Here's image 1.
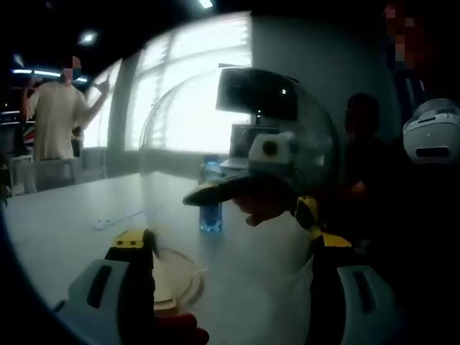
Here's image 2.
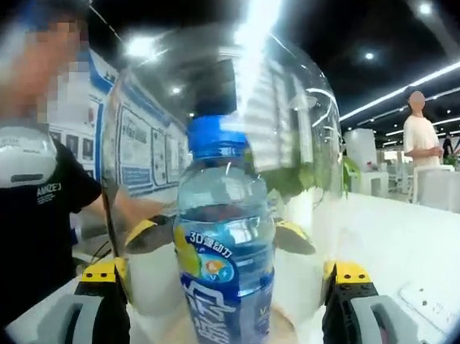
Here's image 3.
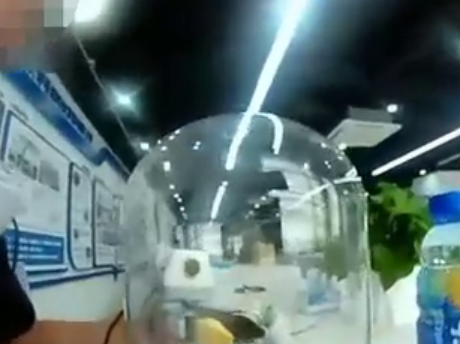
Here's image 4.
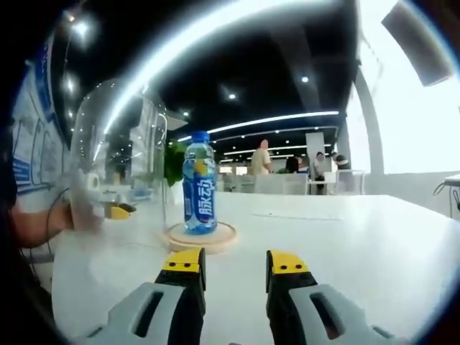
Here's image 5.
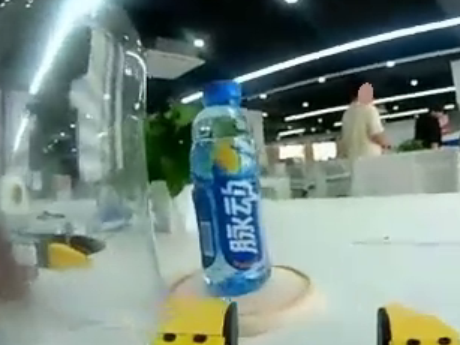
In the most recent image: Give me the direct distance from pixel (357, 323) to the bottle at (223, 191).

16.2cm

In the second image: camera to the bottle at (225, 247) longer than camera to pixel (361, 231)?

no

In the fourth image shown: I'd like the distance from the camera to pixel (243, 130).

474.3cm

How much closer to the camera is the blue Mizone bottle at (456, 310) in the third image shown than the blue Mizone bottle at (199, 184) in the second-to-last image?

10.7cm

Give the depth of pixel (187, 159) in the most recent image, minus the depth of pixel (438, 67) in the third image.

-202.1cm

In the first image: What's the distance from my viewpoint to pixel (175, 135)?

151.3cm

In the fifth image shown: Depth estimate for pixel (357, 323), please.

22.0cm

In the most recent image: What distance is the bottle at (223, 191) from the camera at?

28.7cm

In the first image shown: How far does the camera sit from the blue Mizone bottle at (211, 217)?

39.4cm

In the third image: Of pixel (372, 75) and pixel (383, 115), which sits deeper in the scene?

pixel (383, 115)

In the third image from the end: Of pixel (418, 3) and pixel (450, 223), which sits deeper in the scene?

pixel (418, 3)

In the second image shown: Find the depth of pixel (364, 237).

32.9cm

